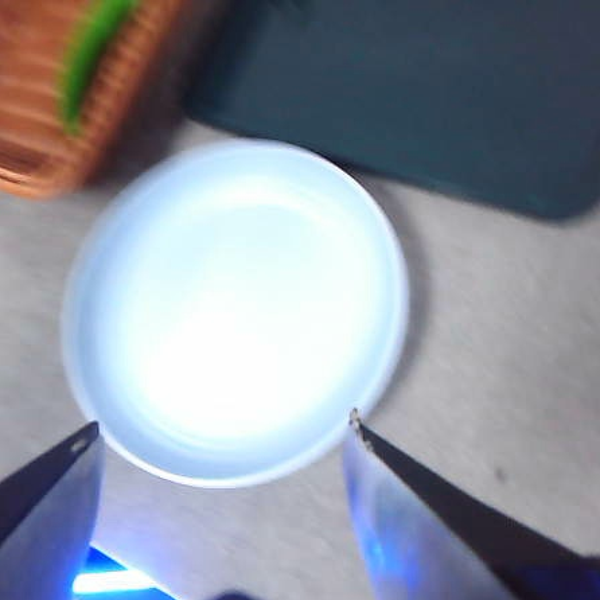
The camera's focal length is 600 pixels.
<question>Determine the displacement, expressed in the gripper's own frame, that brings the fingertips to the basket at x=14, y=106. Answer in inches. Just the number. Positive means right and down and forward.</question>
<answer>[-6.2, -2.2, 14.8]</answer>
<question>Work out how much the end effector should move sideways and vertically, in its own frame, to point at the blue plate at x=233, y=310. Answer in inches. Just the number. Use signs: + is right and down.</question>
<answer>[0.2, 2.1]</answer>
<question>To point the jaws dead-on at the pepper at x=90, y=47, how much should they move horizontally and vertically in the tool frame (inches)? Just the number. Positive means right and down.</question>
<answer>[-3.5, -3.8]</answer>
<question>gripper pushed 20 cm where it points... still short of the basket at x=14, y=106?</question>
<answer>Yep</answer>
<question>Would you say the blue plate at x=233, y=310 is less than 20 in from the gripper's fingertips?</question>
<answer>Yep</answer>
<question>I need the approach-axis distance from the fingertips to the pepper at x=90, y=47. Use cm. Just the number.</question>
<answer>32.7</answer>
